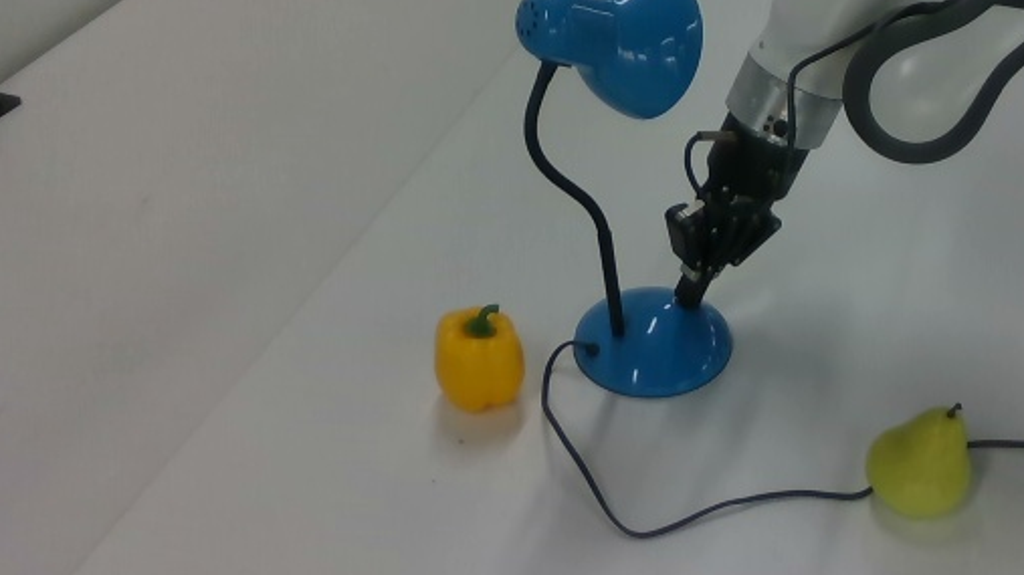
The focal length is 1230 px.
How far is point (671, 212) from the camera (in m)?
1.01
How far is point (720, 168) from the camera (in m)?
1.00
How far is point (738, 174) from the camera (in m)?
0.99
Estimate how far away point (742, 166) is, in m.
0.99
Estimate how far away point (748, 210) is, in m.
1.04
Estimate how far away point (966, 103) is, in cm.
83.2
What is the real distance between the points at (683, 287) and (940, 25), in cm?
34.2
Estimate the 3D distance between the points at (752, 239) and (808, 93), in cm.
17.2
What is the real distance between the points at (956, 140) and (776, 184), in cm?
18.1
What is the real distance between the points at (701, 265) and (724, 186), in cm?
8.4
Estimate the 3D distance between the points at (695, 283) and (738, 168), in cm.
12.6
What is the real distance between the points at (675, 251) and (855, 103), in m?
0.24
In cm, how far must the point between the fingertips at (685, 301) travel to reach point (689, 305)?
1.3
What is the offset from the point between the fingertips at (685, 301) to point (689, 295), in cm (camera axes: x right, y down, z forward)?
0.3, -0.6, -1.4
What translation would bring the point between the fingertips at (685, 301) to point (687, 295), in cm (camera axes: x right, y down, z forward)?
0.1, -0.6, -1.6
